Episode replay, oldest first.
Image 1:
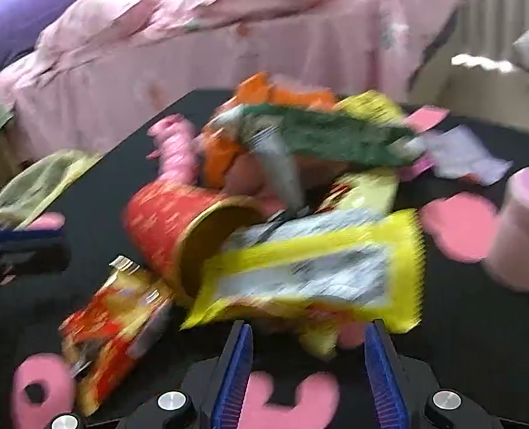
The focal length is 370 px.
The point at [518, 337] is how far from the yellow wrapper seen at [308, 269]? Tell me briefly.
Roughly 0.135 meters.
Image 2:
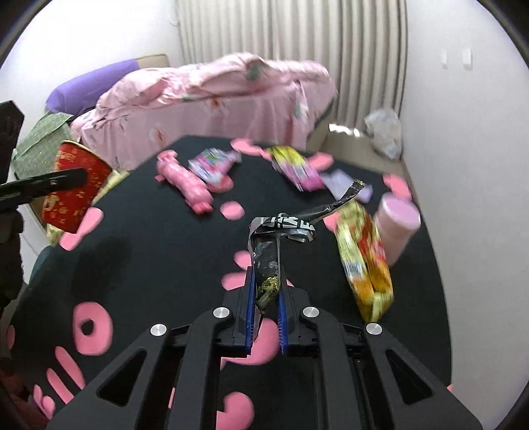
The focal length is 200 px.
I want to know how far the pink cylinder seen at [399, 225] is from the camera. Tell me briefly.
Maybe 0.170 meters.
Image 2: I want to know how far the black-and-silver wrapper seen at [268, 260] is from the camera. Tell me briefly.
Close to 0.117 meters.
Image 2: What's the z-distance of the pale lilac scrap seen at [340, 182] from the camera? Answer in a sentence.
The pale lilac scrap seen at [340, 182] sits about 0.316 meters away.
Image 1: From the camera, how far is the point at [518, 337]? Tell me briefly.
Depth: 0.170 meters.
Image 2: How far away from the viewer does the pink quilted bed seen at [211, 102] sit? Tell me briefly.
Maybe 0.522 meters.
